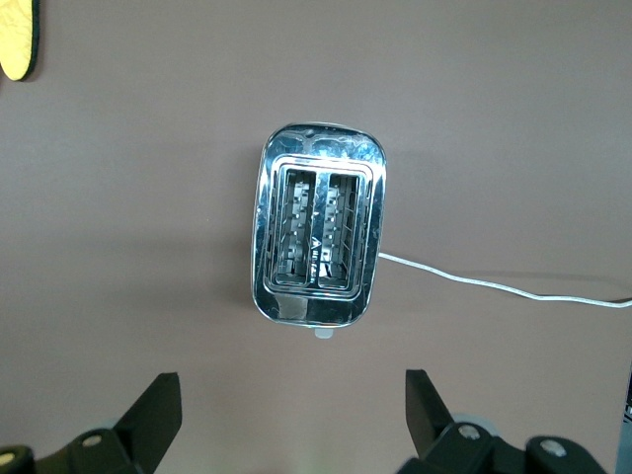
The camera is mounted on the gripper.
Going straight from the spot at pixel [50, 116] to the toaster at [318, 237] covers 485 mm.
Between the spot at pixel [142, 245] and the toaster at [318, 237], the one closer to the camera is the toaster at [318, 237].
Of the spot at pixel [355, 341] and the spot at pixel [291, 150], nearest the camera position is the spot at pixel [291, 150].
The estimated depth of the spot at pixel [322, 189] from the camera is 456 mm.
Checking the spot at pixel [50, 116] against the spot at pixel [139, 435], the farther from the camera turns out to be the spot at pixel [50, 116].
Measured in 3D, the distance from the spot at pixel [355, 341] to the spot at pixel [582, 268] is 421 mm.
